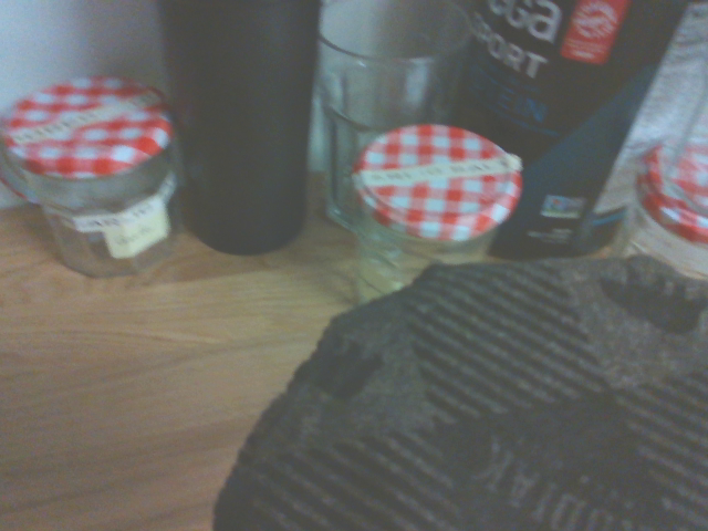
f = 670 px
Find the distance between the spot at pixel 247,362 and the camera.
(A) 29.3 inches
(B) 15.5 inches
(B) 15.5 inches
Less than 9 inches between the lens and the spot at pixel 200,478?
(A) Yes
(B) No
(B) No
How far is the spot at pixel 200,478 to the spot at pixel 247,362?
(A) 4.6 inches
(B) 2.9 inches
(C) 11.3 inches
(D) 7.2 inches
(B) 2.9 inches
